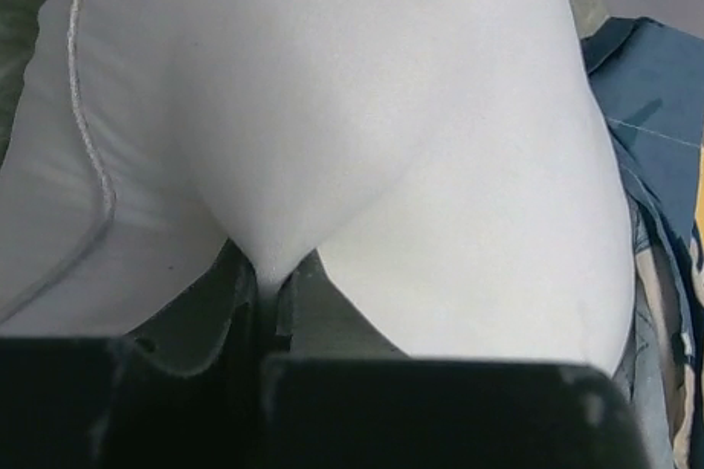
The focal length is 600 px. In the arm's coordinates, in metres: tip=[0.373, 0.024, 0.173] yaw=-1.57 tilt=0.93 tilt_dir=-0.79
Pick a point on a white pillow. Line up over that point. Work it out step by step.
White pillow: at (327, 55)
Where the gripper would land: (39, 131)
Offset right in the image ≈ 0.010 m
Offset up in the image ≈ 0.045 m
Image right, in the arm's axes = (cos(yaw), sin(yaw)) = (cos(-1.57), sin(-1.57)) = (0.001, -1.000)
Image up, in the arm's axes = (-sin(yaw), cos(yaw)) = (1.000, 0.001)
Move = offset right × image right + offset up × image up = 0.010 × (0.001, -1.000) + 0.045 × (1.000, 0.001) = (0.045, -0.010) m
New position = tip + move = (0.373, 0.024) + (0.045, -0.010) = (0.418, 0.014) m
Distance to move = √(0.045² + (-0.010)²) = 0.046 m
Lined up already (within 0.02 m)? 0.046 ≥ 0.02, so no
